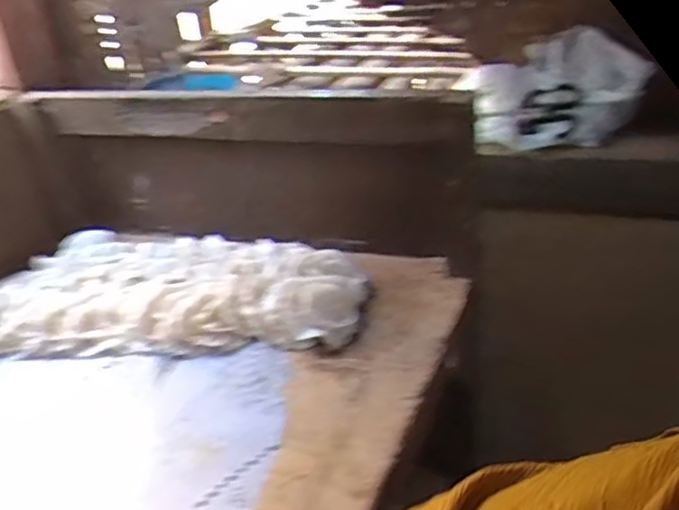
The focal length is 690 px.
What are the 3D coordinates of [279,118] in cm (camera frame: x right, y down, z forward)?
(-6.3, -14.3, 72.4)

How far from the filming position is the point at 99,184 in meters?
0.865

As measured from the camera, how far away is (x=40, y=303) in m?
0.683

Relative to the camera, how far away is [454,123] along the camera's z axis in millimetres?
642

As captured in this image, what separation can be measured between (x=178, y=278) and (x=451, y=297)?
0.929 ft

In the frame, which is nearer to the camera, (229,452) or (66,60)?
(229,452)

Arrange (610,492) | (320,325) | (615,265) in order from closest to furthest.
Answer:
(610,492), (320,325), (615,265)

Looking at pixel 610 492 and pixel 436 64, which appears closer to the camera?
pixel 610 492

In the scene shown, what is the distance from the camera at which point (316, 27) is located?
1266mm

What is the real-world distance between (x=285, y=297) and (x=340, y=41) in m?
0.663

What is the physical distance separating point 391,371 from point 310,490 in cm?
13.6

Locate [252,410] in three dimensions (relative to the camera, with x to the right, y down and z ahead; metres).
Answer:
(-0.070, 0.125, 0.553)

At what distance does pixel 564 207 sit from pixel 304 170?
27.8cm

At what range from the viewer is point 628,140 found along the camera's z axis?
0.689m

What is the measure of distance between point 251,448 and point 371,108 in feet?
1.092

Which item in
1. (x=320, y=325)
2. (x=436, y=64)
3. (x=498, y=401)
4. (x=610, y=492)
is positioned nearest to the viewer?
(x=610, y=492)

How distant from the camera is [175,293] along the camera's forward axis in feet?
2.181

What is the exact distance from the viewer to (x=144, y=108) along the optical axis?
762 mm

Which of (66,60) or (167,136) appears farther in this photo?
(66,60)

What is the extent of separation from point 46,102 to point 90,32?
284 mm

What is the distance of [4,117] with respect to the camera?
804 millimetres

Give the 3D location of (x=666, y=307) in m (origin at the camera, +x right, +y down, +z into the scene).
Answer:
(0.354, 0.057, 0.747)

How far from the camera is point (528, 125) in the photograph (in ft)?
2.420
